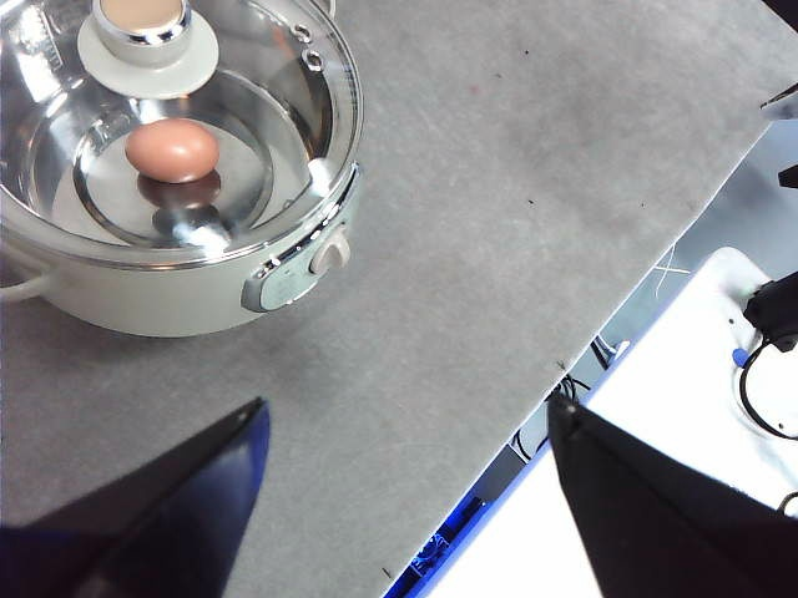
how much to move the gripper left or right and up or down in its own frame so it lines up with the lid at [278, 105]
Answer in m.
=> 0.101 to the left, 0.059 up
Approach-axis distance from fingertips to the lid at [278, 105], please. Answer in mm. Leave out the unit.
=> 352
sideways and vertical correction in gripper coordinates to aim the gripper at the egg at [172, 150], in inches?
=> 6.1 to the left, 1.3 up
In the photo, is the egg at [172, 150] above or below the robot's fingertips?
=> above
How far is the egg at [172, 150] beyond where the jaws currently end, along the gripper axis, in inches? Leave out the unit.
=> 10.8
